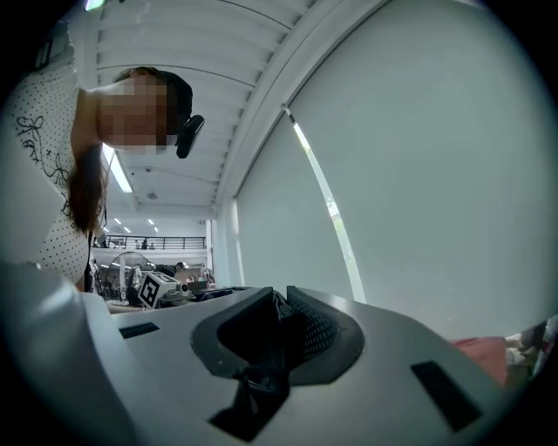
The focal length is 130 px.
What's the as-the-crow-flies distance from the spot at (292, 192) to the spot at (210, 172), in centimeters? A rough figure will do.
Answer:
~172 centimeters
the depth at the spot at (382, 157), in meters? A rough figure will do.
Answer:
~0.45 meters
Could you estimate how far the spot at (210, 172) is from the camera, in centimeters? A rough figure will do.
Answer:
~199 centimeters
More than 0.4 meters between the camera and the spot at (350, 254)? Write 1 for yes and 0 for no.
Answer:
1
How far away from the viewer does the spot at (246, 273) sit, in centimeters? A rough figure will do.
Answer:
~179 centimeters
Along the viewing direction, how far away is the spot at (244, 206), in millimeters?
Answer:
~1847 millimeters
